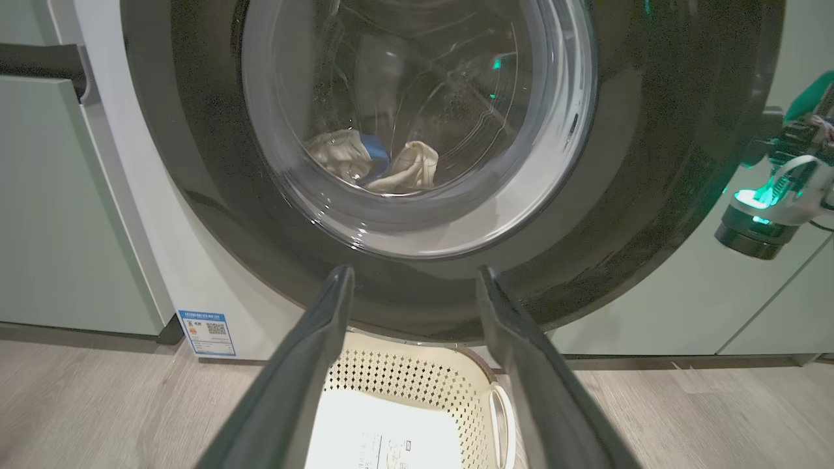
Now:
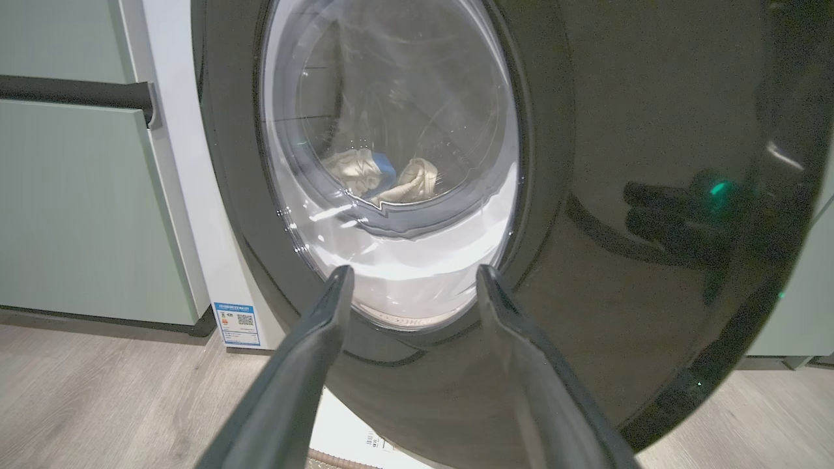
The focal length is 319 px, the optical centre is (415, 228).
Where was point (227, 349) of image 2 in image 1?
[198, 360]
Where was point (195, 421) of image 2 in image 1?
[161, 445]
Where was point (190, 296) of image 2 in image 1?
[151, 302]
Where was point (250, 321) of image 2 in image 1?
[222, 330]
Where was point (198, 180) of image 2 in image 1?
[146, 168]
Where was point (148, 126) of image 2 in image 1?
[81, 101]
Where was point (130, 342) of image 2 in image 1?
[89, 353]
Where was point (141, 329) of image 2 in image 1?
[101, 337]
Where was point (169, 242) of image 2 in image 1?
[118, 243]
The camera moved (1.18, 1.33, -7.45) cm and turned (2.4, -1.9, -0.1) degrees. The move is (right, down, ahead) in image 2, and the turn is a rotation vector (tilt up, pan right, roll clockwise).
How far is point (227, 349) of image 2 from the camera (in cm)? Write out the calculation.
In image 1: (198, 360)
Lens distortion: small
Without the rotation = (198, 360) rotated by (-2.4, 1.9, 0.1) degrees = (209, 372)
Shift in y = 372 - 349 = 23 px
Pixels from centre = 372 - 228 = 144 px
Depth = (focal length * move down - pixels from centre * move ahead) / shift = (319 * 1.33 - 144 * (-7.45)) / 23 = (424.27 - (-1072.8)) / 23 = 1497.07 / 23 = 65.1 cm
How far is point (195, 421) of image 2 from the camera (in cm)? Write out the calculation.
In image 1: (161, 445)
Lens distortion: too large to triangulate
Depth by eye ~ 51.7 cm
